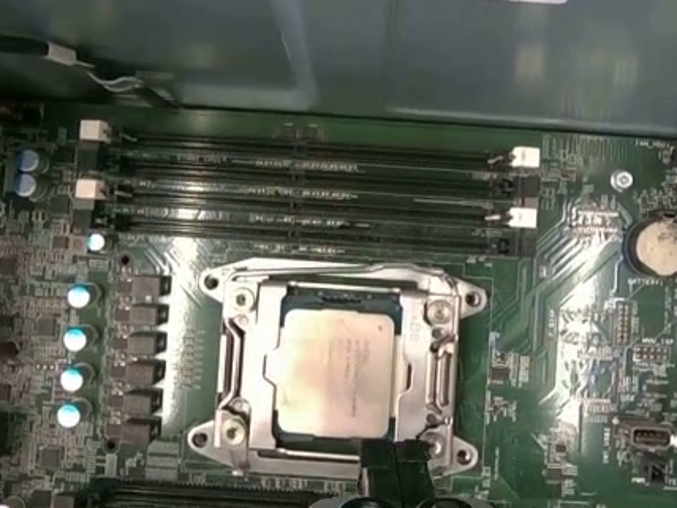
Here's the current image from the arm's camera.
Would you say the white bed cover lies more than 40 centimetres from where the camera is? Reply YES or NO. Not in the image.
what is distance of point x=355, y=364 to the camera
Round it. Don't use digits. Twenty-two centimetres.
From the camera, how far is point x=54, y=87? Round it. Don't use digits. Twenty-two centimetres.
